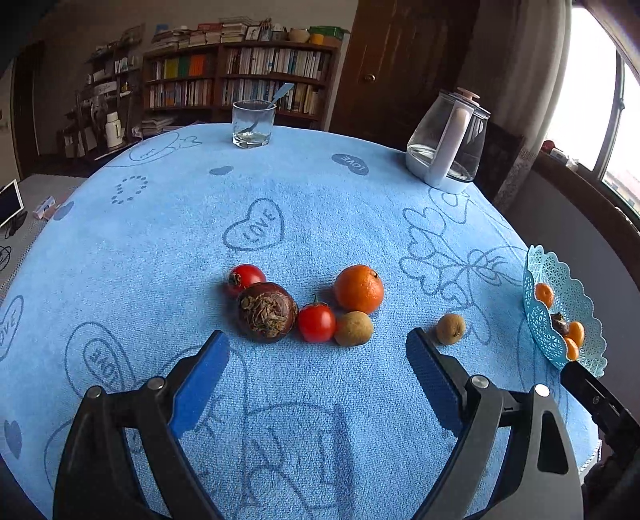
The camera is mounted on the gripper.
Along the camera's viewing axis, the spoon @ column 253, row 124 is 13.8 inches out.
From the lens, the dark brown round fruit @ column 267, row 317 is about 5.8 inches away.
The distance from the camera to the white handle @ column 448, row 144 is 12.2 inches.
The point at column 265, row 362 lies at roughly 5.9 inches from the camera.
